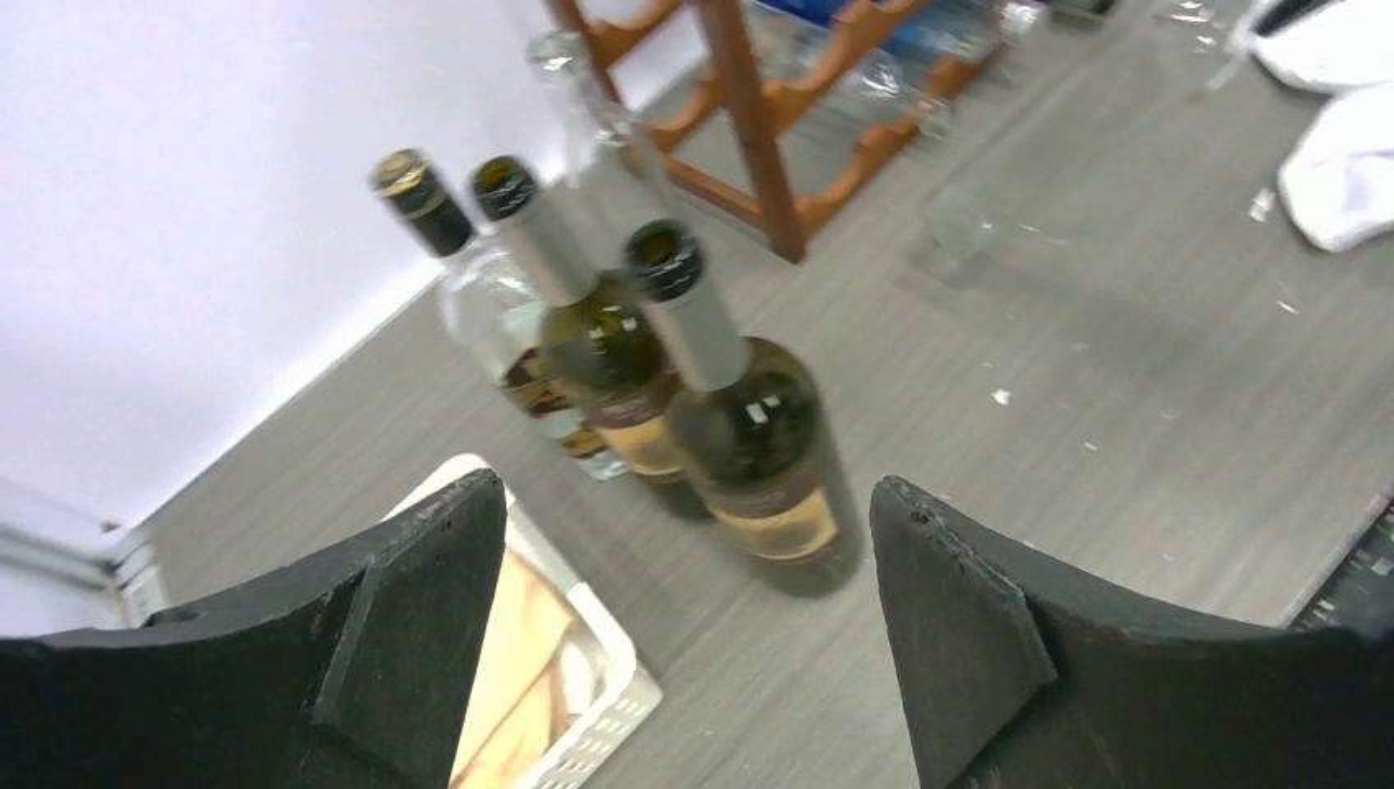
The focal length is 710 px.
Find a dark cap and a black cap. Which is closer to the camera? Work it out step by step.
Dark cap: pixel (505, 188), depth ~ 28.2 cm
Black cap: pixel (403, 181), depth ~ 33.2 cm
Compare the depths: 28.2 < 33.2
Answer: dark cap
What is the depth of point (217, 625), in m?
0.069
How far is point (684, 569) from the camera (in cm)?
48.8
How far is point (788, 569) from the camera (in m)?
0.398
